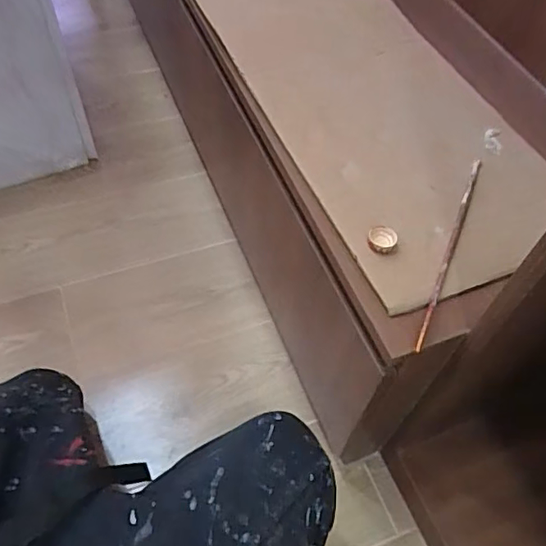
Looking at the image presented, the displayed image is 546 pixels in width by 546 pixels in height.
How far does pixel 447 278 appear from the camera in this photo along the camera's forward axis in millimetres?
566

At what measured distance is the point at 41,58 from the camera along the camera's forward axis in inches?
38.34

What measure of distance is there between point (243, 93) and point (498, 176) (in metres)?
0.354

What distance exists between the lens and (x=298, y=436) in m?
0.557

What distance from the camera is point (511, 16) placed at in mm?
1185

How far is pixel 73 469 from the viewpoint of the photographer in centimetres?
59.1

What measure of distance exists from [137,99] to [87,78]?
0.157 metres

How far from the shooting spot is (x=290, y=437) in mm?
553

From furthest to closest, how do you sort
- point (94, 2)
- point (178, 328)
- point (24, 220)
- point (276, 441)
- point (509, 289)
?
point (94, 2) > point (24, 220) > point (178, 328) > point (276, 441) > point (509, 289)

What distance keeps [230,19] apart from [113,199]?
0.437m

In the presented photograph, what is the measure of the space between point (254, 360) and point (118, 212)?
442 mm

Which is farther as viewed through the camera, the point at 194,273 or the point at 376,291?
the point at 194,273

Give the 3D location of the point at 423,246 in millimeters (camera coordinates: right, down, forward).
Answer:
(168, -30, 595)

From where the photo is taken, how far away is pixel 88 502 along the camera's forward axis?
1.726 feet

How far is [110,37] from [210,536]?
1.487 metres

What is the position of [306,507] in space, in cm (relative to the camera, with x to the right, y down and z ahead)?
(3.3, 23.0, 52.2)

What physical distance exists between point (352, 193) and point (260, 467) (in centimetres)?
32.6

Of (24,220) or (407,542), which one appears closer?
(407,542)

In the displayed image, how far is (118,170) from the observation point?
1.202m

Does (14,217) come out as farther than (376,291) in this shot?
Yes

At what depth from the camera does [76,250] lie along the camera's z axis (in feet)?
3.451

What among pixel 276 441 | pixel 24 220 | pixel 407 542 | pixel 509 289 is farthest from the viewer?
pixel 24 220

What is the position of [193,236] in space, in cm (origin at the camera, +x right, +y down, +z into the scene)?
(-15.9, -7.3, 106.8)
